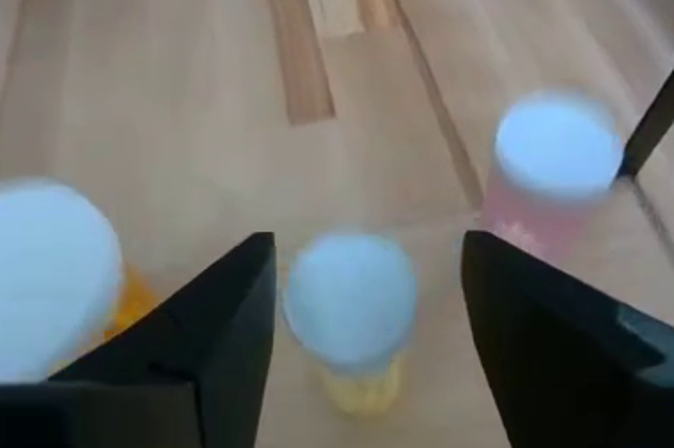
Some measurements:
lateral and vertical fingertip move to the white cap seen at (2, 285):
Left by 2.8 inches, then down by 0.2 inches
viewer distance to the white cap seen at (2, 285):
4.3 inches
